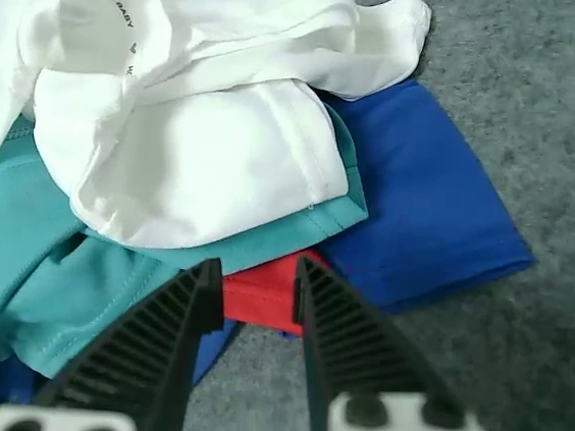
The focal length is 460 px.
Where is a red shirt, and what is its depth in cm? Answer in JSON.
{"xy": [259, 299], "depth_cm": 19.4}
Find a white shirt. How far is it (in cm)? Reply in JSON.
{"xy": [208, 130], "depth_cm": 19.0}
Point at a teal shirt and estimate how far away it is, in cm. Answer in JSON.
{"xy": [4, 252], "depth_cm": 17.7}
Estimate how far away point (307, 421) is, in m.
0.183
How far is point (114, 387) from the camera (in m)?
0.084
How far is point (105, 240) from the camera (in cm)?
18.6
